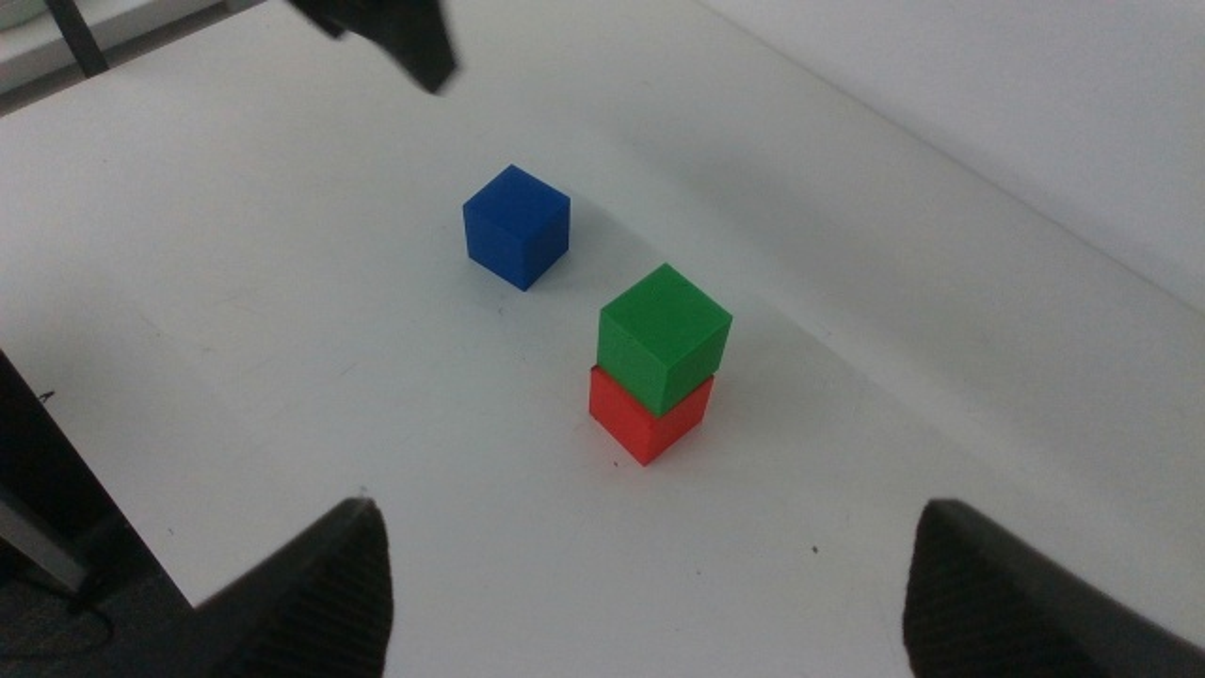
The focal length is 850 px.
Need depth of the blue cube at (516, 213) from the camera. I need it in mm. 538 millimeters.
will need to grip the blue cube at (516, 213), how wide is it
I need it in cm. 7.0 centimeters.
